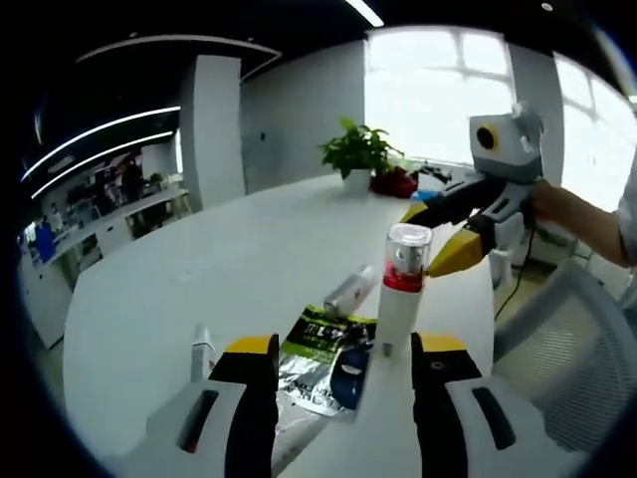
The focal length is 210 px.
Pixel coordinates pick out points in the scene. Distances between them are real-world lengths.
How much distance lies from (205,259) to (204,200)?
2.23 metres

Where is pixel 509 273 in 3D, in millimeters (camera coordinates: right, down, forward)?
(889, 143, 830)

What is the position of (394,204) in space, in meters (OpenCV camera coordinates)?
(0.234, -0.172, 0.849)

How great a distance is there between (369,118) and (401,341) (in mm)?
2382

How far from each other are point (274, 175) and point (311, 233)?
8.695 feet

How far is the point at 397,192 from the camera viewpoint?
3.096ft

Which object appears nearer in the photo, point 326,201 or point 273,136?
point 326,201

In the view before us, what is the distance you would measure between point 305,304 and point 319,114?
2.56 m

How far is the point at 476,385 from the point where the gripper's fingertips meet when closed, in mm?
90

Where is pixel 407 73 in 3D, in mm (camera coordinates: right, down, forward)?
(737, -1844, 1604)

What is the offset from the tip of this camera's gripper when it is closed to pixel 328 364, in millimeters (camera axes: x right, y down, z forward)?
(-9, 92, 100)

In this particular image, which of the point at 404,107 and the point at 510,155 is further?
the point at 404,107

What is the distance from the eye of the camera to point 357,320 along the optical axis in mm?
296

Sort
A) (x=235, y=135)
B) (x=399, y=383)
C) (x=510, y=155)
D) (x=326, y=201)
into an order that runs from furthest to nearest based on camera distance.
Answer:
(x=235, y=135), (x=326, y=201), (x=399, y=383), (x=510, y=155)

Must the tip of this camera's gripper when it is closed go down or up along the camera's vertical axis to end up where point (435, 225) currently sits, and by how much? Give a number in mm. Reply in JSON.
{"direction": "up", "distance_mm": 71}

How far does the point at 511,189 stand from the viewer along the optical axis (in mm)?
141

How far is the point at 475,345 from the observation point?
0.753 ft

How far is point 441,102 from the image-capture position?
1.61 metres

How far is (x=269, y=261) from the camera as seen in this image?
45.5 cm

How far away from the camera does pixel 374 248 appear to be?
0.50 meters

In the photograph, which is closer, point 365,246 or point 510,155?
point 510,155

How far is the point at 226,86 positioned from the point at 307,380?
9.623ft

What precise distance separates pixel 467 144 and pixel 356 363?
2273mm

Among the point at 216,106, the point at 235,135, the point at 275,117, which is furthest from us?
the point at 275,117

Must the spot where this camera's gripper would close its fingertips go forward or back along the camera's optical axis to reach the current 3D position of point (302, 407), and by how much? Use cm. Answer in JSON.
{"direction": "forward", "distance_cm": 4.2}

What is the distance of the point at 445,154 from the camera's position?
6.031 ft

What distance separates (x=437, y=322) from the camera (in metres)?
0.28
